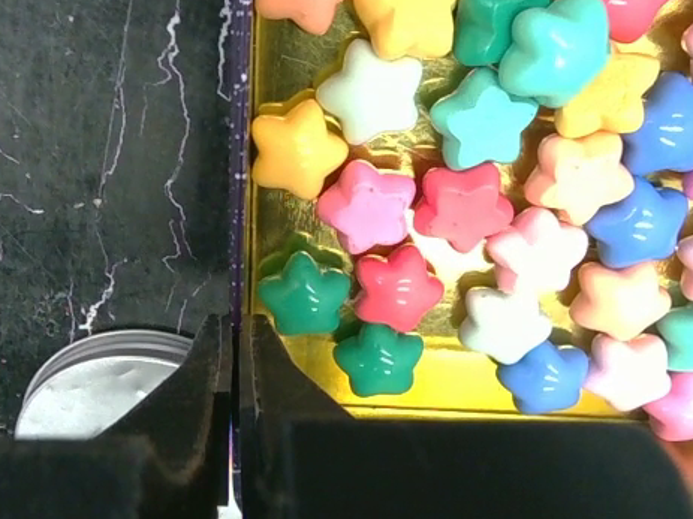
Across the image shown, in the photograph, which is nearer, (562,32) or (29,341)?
(562,32)

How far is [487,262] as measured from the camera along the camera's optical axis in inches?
6.78

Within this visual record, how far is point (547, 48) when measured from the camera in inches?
5.27

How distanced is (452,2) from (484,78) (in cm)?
1.7

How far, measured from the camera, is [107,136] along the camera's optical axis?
0.536 feet

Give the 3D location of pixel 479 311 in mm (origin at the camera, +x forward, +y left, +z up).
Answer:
(169, -32, -13)

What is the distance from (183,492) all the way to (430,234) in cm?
11.9

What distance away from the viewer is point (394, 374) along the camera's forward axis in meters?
0.17

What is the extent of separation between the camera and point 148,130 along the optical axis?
0.537 feet

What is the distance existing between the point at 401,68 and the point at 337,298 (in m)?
0.06

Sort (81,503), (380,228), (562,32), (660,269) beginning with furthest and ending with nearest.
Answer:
(660,269) → (380,228) → (562,32) → (81,503)

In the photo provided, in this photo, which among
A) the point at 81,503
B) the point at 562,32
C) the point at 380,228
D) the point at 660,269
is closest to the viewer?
the point at 81,503

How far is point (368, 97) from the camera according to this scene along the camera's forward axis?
141 millimetres

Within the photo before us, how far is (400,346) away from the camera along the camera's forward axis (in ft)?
0.55

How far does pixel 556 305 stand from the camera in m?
0.18

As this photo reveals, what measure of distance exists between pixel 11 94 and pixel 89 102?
21 mm

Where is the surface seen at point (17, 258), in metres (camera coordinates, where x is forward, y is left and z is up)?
(0.176, 0.095, 0.000)

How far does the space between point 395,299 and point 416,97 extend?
4.9 centimetres

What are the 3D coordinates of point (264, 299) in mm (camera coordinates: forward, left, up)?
(161, 21, -10)

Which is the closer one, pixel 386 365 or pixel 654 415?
pixel 386 365

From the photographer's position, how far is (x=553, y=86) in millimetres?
138

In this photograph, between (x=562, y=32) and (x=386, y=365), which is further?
(x=386, y=365)

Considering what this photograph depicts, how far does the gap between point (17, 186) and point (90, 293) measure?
1.48 inches
